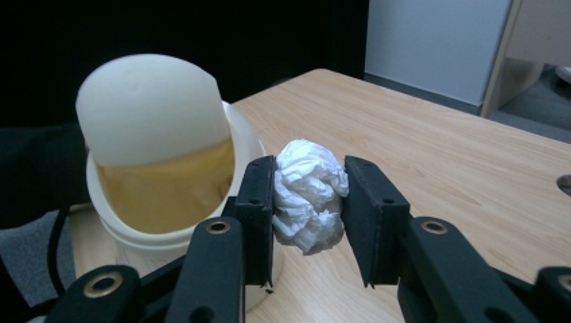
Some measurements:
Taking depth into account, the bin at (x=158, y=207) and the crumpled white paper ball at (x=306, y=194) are 8.6 inches apart.
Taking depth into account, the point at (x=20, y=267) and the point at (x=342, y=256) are 57.7 inches apart.
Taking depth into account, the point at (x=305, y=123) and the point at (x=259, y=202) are 18.4 inches apart.
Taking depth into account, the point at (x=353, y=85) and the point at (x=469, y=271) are 24.2 inches apart.
